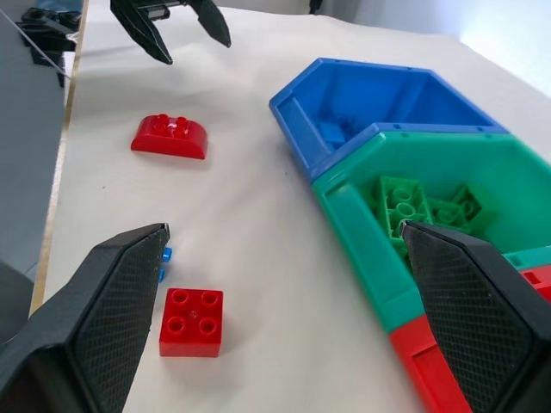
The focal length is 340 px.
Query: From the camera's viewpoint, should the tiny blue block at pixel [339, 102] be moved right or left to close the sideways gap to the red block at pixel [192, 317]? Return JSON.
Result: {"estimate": "left"}
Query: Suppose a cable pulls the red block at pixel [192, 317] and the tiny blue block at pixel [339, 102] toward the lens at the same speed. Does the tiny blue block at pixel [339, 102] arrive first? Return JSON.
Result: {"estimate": "no"}
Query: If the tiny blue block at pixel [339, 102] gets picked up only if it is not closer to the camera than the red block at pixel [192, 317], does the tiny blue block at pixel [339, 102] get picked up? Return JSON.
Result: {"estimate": "yes"}
